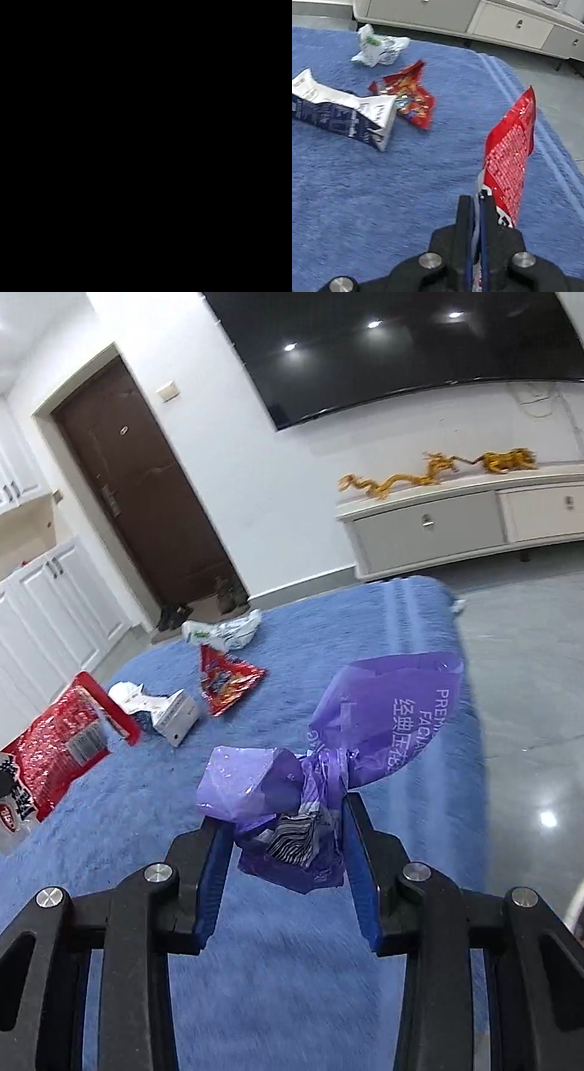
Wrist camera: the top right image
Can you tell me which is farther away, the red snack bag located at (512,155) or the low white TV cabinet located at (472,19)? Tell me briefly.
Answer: It's the low white TV cabinet.
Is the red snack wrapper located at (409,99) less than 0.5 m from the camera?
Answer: yep
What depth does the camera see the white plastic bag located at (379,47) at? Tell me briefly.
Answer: I'd say 0.385 m.
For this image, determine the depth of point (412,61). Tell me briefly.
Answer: It's roughly 0.463 m from the lens.
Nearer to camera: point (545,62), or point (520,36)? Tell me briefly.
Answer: Point (520,36), it seems.
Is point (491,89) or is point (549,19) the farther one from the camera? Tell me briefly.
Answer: Probably point (549,19).
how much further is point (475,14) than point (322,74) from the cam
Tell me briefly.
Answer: 1.111 m.
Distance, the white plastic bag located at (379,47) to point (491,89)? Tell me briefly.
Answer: Just about 0.205 m.
